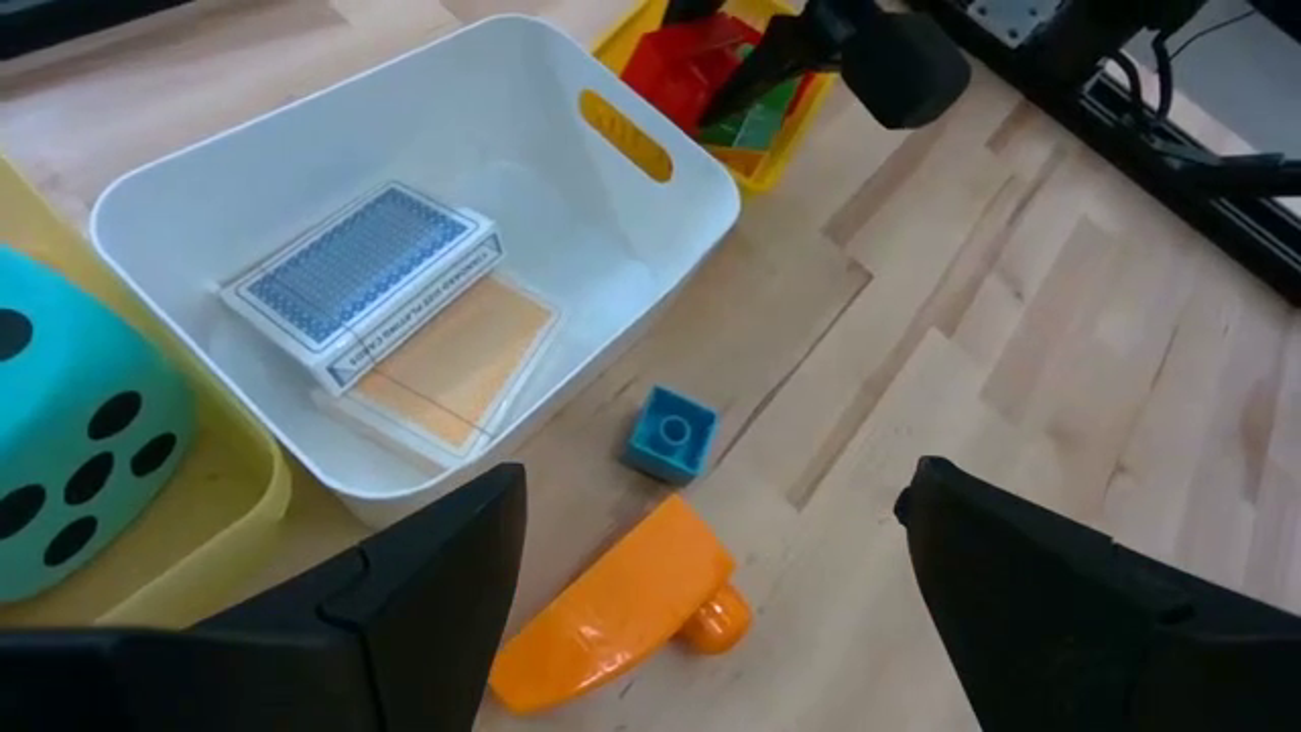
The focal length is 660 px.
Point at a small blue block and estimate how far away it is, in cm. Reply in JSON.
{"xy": [671, 432], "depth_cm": 28.8}
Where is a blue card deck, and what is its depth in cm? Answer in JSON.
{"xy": [366, 275], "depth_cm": 25.3}
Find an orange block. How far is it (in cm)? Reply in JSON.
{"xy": [608, 625], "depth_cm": 23.0}
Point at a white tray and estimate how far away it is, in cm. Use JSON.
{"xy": [671, 194], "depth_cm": 29.7}
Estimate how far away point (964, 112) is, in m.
0.497
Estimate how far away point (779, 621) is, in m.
0.281
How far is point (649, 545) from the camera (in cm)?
24.7
